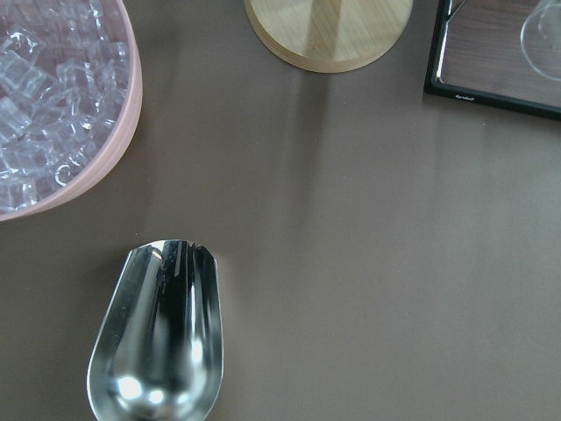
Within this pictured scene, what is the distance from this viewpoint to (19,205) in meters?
0.264

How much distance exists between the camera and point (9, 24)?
30.5 cm

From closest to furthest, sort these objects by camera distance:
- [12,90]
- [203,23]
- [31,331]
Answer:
1. [12,90]
2. [31,331]
3. [203,23]

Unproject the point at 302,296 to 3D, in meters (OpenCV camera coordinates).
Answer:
(0.018, 0.073, 0.336)

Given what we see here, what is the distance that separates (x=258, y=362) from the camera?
330 millimetres

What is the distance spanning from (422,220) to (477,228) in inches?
1.83

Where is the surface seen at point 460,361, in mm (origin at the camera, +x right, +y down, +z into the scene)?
(147, 126, 333)

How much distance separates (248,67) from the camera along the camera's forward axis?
0.355 metres

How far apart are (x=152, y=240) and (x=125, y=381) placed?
108 millimetres

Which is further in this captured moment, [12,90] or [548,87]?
[548,87]

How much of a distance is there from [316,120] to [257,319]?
17.6 centimetres

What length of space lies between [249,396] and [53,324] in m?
0.170

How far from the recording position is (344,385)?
32.9 centimetres

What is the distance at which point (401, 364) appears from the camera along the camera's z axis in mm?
332

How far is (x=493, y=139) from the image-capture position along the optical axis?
0.351m

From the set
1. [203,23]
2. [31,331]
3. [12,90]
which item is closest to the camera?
[12,90]

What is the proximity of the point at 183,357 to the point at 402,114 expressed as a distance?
26.8 centimetres

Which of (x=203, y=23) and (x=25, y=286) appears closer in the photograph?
(x=25, y=286)

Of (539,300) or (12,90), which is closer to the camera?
(12,90)

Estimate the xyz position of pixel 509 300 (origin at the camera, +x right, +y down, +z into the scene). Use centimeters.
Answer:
(19.1, 7.6, 33.8)

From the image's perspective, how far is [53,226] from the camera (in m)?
0.339

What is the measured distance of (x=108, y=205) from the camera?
0.341 m

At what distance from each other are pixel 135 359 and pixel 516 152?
1.164ft
